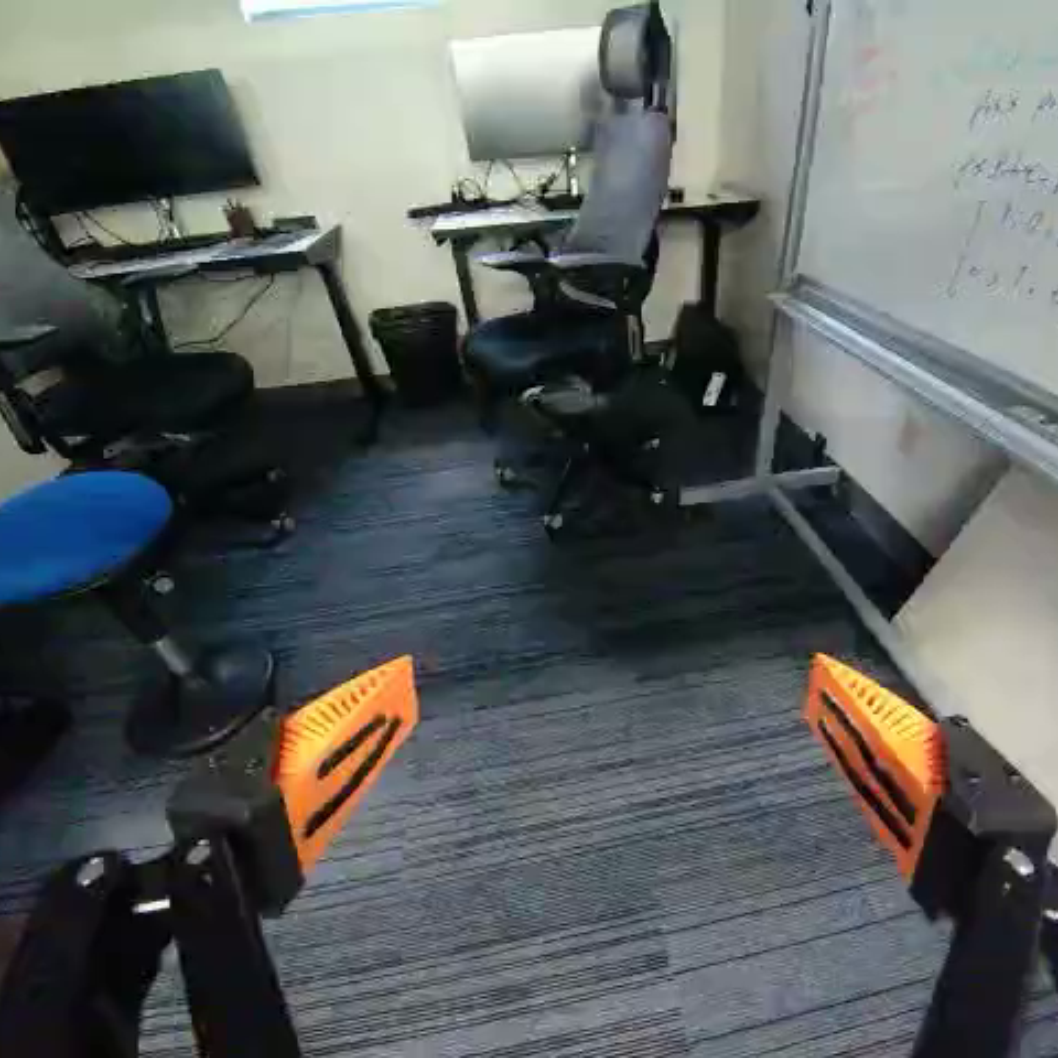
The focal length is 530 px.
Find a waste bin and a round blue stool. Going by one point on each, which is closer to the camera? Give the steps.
Waste bin: at (417, 349), depth ~ 233.3 cm
Round blue stool: at (65, 538), depth ~ 88.5 cm
Comparison: 88.5 < 233.3
Closer to the camera: round blue stool
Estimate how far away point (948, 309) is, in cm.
84.3
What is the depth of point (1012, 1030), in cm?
6.8
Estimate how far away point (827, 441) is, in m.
1.79
